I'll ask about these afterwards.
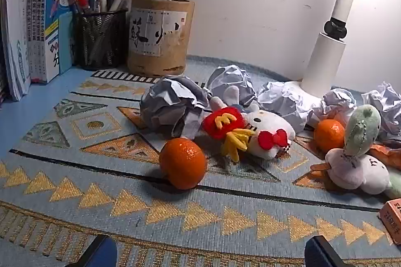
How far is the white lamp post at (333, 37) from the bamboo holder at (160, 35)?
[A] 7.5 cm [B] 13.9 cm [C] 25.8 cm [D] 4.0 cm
C
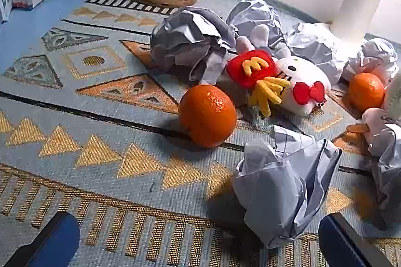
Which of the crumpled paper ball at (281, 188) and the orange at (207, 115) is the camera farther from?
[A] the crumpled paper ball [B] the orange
B
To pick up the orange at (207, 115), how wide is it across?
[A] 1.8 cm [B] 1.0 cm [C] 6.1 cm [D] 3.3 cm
D
